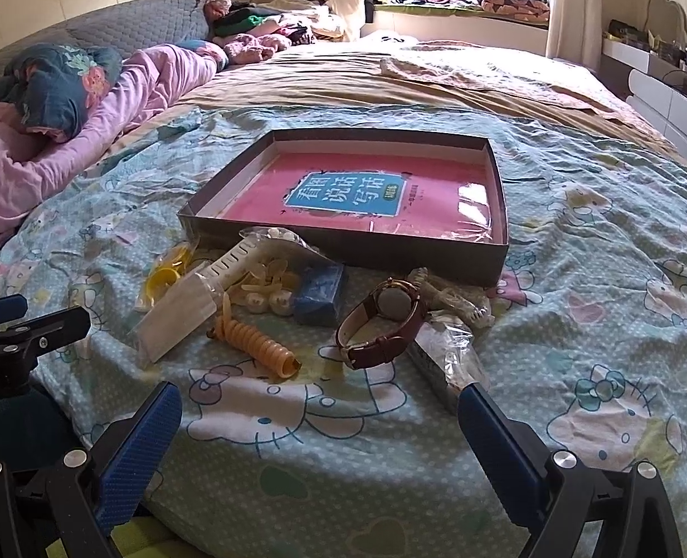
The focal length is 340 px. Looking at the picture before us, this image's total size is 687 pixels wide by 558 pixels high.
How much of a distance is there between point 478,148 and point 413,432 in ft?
1.172

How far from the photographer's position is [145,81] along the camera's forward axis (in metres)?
0.797

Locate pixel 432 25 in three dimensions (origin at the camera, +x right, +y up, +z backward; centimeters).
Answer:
(75.6, 203.7, -213.3)

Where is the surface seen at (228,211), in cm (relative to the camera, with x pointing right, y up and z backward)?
(-13.0, 7.8, -36.9)

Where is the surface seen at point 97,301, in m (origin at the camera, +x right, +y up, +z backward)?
(-0.242, -0.020, -0.275)

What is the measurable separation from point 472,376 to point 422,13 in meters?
2.979

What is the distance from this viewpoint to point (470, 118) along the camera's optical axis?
52.4 cm

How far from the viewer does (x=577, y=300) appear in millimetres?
233

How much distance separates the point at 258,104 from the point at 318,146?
39.8cm

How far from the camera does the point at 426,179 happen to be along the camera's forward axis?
14.88 inches

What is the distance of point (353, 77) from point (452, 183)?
64.7cm

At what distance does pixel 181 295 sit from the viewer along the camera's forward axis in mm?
232

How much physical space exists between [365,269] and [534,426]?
17.8cm

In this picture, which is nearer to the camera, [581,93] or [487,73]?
[581,93]

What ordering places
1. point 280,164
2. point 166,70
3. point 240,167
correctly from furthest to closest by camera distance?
point 166,70 > point 280,164 > point 240,167

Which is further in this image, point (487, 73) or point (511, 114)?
point (487, 73)

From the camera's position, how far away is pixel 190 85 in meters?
1.028

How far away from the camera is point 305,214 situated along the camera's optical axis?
0.345 metres

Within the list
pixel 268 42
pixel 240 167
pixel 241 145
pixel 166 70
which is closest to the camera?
pixel 240 167

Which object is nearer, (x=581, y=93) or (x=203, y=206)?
(x=203, y=206)

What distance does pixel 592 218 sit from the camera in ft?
0.983

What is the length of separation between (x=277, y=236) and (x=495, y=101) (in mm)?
636

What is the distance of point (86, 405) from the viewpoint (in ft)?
0.688
